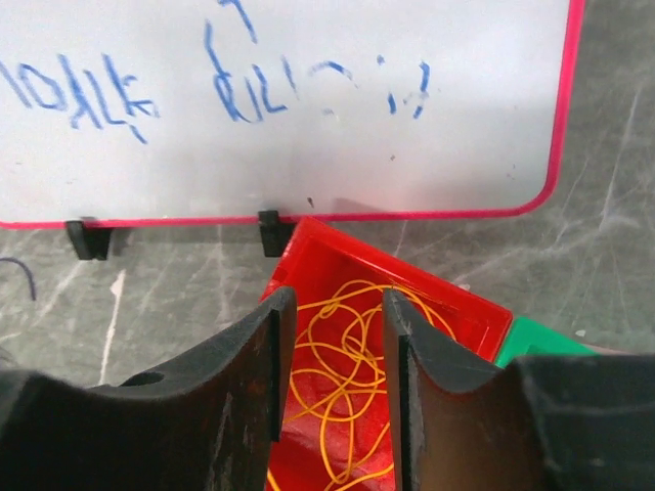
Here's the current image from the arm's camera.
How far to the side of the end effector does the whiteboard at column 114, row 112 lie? Left 14 centimeters
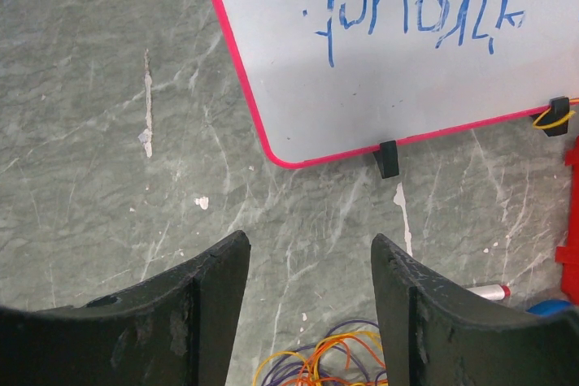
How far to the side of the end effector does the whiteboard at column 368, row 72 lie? Right 4 centimeters
